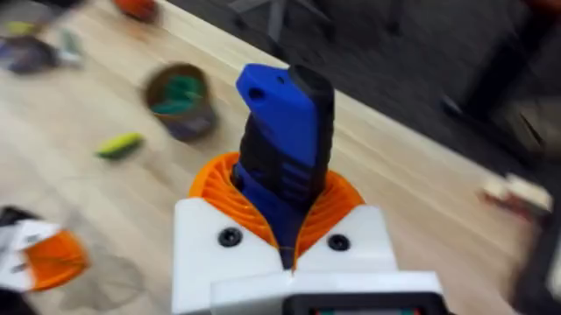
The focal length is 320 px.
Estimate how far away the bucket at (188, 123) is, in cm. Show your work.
Real size ≈ 15.6 cm
Edges: (164, 68), (198, 136)
Apparent size = √((198 − 164)² + (136 − 68)²) = 76 px
Depth = focal length × real size ÷ apparent size = 320 × 15.6 ÷ 76 = 65.7 cm
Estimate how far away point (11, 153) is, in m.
0.69
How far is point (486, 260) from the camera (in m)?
0.55
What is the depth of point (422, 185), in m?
0.62
